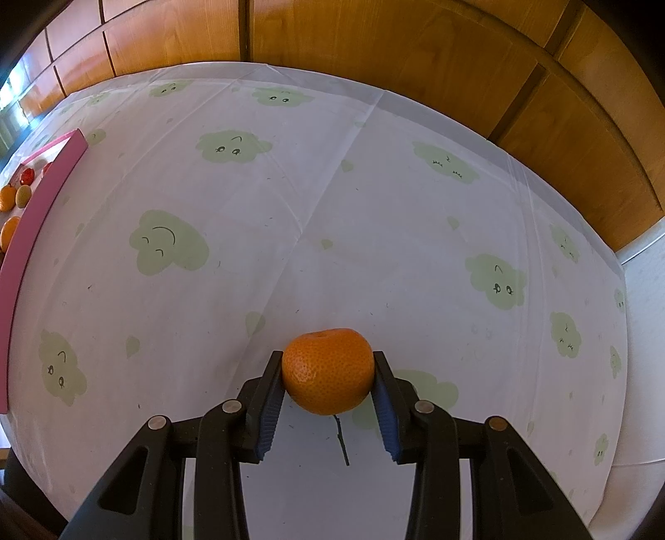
Estimate the distance between the camera and pixel (530, 174). Measure in inches.
roughly 9.1 inches
what depth is pixel (344, 443) at
Measure in inches.
roughly 4.4 inches
Compute the depth of pixel (370, 180) in camera coordinates. Measure in inches.
roughly 6.8 inches
Give me the range from the camera to pixel (336, 99). Measure in inches.
roughly 8.3 inches
Of pixel (195, 422) and pixel (226, 185), which lies nearer to the camera?
pixel (195, 422)
depth from camera for pixel (511, 141)
Measure in inches.
roughly 9.3 inches
Can you estimate how far pixel (344, 443) is from pixel (511, 141)? Measure in inches.
roughly 15.4 inches
